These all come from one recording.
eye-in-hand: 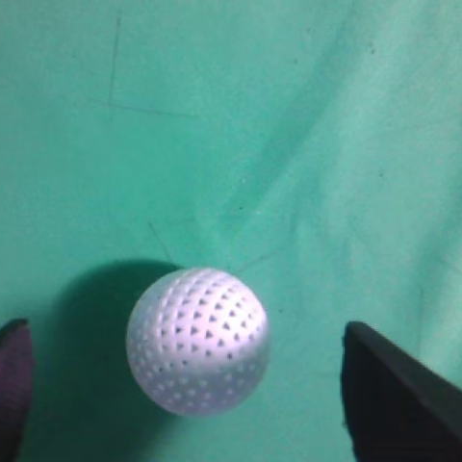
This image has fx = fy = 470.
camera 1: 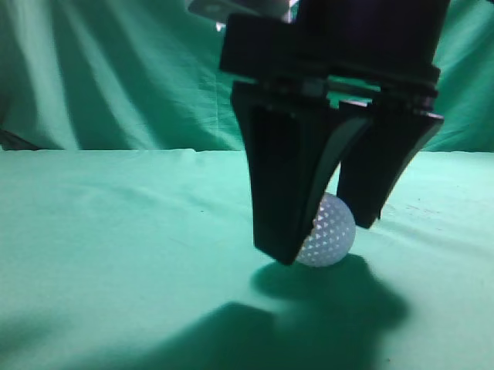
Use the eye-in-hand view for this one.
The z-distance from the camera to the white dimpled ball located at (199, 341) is 11.6 cm.
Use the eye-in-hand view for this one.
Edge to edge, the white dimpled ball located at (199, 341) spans 3.8 cm.
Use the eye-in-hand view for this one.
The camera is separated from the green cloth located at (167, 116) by 15.3 cm.
